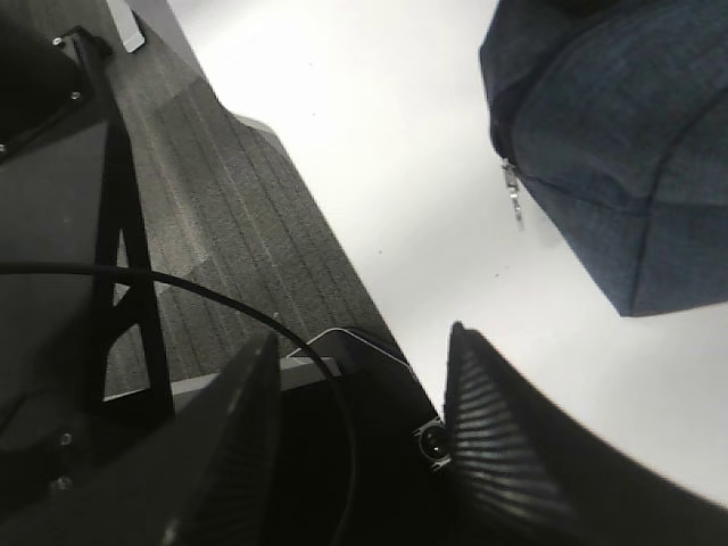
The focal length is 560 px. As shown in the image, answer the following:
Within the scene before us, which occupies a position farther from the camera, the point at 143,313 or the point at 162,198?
the point at 162,198

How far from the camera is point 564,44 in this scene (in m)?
0.169

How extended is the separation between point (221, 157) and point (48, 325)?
95.5 cm

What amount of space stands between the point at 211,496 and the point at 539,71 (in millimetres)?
157

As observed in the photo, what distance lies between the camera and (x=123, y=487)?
6.6 centimetres

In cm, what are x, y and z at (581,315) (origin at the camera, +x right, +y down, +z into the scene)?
(11.0, 3.2, 28.6)

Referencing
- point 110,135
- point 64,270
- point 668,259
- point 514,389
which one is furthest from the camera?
point 110,135

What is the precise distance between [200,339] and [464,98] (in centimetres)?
101.0

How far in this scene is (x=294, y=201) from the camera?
1224 millimetres

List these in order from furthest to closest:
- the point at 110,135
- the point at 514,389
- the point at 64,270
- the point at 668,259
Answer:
1. the point at 110,135
2. the point at 64,270
3. the point at 668,259
4. the point at 514,389

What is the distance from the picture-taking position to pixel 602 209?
20.9 centimetres

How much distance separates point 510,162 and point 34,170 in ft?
1.294

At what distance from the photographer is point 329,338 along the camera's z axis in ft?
3.347

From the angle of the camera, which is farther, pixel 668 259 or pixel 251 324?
pixel 251 324

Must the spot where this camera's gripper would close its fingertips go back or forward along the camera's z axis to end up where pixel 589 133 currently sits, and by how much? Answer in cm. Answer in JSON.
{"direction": "forward", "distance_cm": 4.9}

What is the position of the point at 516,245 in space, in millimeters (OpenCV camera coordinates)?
(83, -4, 310)

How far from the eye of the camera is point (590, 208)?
213mm

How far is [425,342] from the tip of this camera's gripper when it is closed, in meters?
0.193

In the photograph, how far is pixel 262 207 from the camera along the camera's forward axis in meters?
1.254

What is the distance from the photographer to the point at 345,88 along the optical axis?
1.284 ft

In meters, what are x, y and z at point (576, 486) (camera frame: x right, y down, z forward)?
(0.025, 0.028, 0.066)

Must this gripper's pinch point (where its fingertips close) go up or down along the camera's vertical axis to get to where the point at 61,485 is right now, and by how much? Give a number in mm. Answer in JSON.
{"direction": "down", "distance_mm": 103}

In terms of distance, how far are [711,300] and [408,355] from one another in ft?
0.487

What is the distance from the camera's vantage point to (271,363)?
0.349ft

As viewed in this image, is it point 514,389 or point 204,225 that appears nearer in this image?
point 514,389

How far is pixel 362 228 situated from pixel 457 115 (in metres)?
0.093

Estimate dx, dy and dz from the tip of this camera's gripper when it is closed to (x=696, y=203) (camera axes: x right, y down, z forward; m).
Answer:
(0.106, -0.041, 0.057)
